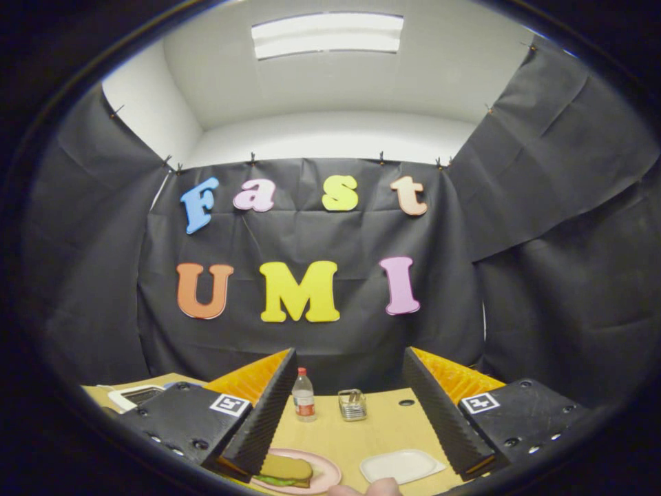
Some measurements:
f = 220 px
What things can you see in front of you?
I can see a red-capped bottle, a small shiny metal object, a sandwich on a pink plate, a white dish, and colourful letters on a black backdrop.

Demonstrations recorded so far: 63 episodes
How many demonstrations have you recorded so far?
63 episodes

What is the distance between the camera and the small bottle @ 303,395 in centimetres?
47.4 centimetres.

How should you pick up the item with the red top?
Close the jaws gently around its middle and keep it upright so it isn't crushed or tipped over.

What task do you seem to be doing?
It looks like a tabletop handling task with food and dishes, though the exact goal isn't clear.

